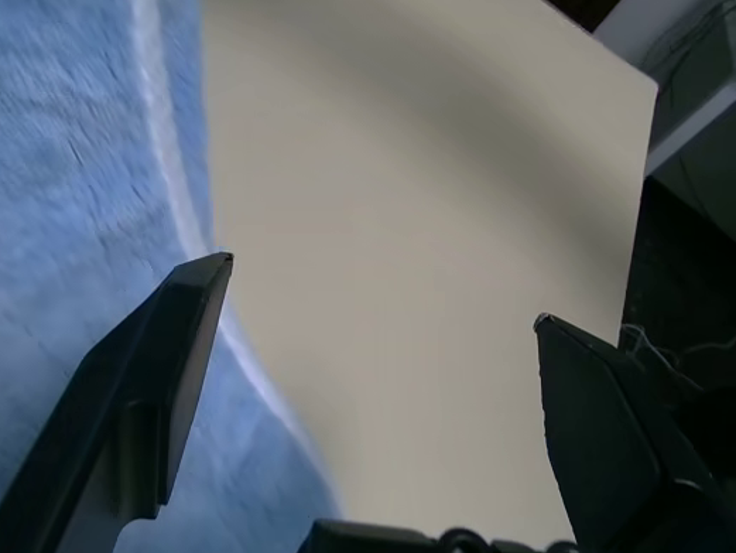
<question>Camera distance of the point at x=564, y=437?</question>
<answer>Estimated at 0.11 m.</answer>
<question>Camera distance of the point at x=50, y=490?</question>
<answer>Estimated at 0.06 m.</answer>
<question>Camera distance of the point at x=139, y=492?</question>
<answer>Estimated at 0.08 m.</answer>
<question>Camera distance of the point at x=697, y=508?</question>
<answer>Estimated at 0.08 m.</answer>
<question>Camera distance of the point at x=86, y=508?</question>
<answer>Estimated at 0.06 m.</answer>
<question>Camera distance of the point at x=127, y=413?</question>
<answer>Estimated at 0.07 m.</answer>
